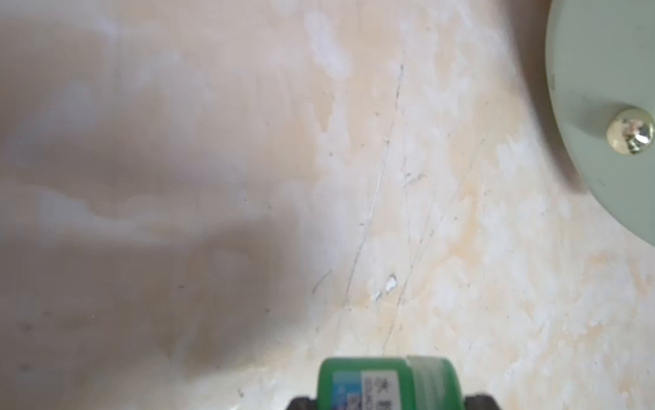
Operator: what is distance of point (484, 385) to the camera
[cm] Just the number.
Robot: 20.8
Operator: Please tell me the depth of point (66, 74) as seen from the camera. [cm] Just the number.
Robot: 11.1
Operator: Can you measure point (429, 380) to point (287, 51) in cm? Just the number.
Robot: 11.1
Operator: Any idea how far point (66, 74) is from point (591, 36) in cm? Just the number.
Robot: 21.4
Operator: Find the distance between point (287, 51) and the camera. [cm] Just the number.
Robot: 14.6
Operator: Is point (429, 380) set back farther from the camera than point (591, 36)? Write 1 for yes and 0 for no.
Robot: 0
